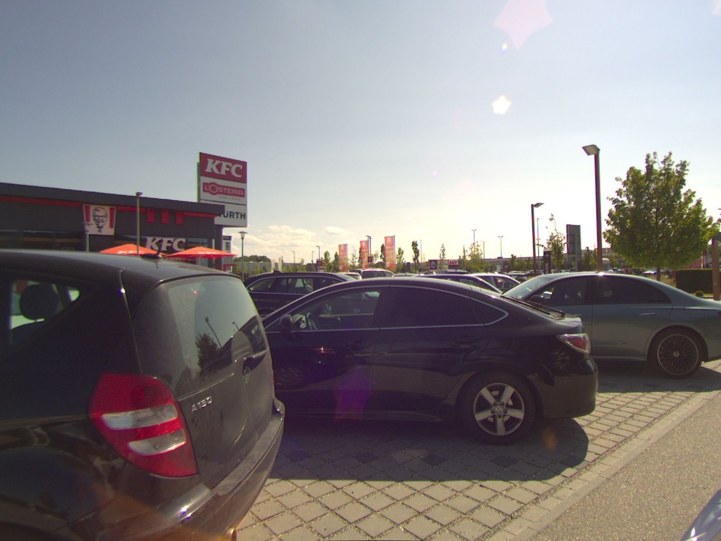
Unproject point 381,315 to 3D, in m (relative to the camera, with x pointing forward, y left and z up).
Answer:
(4.16, -0.20, -0.40)

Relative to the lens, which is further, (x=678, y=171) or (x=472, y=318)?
(x=678, y=171)

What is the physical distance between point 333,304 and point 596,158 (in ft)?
49.7

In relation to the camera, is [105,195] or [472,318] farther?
[105,195]

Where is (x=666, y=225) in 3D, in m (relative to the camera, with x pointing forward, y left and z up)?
(14.26, -10.03, 1.43)

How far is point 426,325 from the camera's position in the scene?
18.3 feet

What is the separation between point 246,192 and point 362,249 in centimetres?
2303

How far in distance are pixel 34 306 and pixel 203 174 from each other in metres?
72.1

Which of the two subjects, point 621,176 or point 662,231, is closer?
point 662,231

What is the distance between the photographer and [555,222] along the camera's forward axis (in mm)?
36788

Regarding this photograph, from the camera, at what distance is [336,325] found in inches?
224

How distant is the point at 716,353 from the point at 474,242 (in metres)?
38.5

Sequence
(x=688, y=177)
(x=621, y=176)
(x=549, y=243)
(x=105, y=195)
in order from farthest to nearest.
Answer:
(x=549, y=243) → (x=105, y=195) → (x=621, y=176) → (x=688, y=177)

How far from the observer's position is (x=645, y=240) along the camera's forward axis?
1443cm

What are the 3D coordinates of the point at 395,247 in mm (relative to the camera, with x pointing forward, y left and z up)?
(57350, -4582, 2809)

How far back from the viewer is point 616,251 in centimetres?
1550

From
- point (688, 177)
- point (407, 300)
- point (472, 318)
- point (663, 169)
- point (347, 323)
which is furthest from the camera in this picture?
point (663, 169)

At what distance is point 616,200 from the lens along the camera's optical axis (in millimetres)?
15186

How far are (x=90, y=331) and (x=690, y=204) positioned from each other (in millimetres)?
16712

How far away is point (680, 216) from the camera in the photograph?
14720mm

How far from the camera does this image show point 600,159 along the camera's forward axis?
16179 millimetres

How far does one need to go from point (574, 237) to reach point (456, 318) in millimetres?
44193

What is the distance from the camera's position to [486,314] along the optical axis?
448 cm
